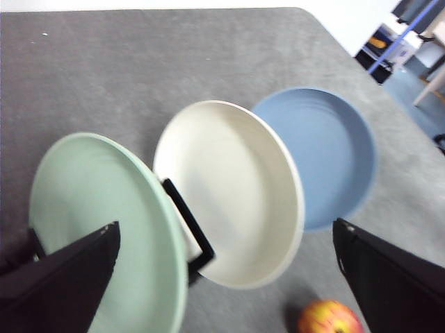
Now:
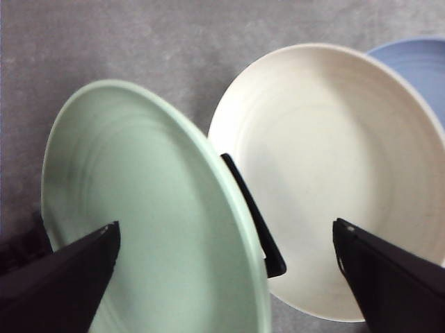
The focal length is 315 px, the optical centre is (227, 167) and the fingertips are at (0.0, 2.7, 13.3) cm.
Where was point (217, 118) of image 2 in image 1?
[159, 153]
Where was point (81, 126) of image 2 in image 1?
[62, 166]
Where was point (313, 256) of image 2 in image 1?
[236, 246]
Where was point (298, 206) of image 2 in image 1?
[222, 211]
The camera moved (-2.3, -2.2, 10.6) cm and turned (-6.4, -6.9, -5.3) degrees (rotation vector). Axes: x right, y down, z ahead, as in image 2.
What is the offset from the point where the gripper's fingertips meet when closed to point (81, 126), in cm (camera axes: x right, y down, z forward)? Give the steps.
Same point in image 1: (62, 166)
Lens distortion: small
Without the rotation = (62, 166) rotated by (6.4, 6.9, 5.3) degrees = (109, 119)
Shift in x = 109 - 81 = 28 px
Pixels from centre = 109 - 227 = -118 px
Depth = (focal length · move right - pixels from centre · move ahead) / shift = (315 · (-2.3) - (-118) · 10.6) / 28 = (-724.5 - (-1250.8)) / 28 = 526.3 / 28 = 18.8 cm
Right of the camera = (x - centre x) · depth / focal length = (81 - 227) · 18.8 / 315 = -8.7 cm
Down from the camera = (y - centre y) · depth / focal length = (126 - 167) · 18.8 / 315 = -2.4 cm
From the fingertips = (right, down, depth) - fingertips = (-8.7, -2.4, 18.8) - (0.0, 2.7, 13.3) = (-8.7, -5.1, 5.5) cm
Between the fingers? no
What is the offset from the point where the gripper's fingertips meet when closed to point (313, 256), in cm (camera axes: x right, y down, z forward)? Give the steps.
Same point in image 1: (236, 246)
Lens distortion: small
Without the rotation = (236, 246) rotated by (6.4, 6.9, 5.3) degrees = (268, 212)
Shift in x = 268 - 313 = -45 px
Pixels from centre = 268 - 227 = 41 px
Depth = (focal length · move right - pixels from centre · move ahead) / shift = (315 · (-2.3) - 41 · 10.6) / (-45) = (-724.5 - 434.6) / (-45) = -1159.1 / (-45) = 25.8 cm
Right of the camera = (x - centre x) · depth / focal length = (313 - 227) · 25.8 / 315 = 7.0 cm
Down from the camera = (y - centre y) · depth / focal length = (256 - 167) · 25.8 / 315 = 7.3 cm
From the fingertips = (right, down, depth) - fingertips = (7.0, 7.3, 25.8) - (0.0, 2.7, 13.3) = (7.0, 4.6, 12.5) cm
Between the fingers? no
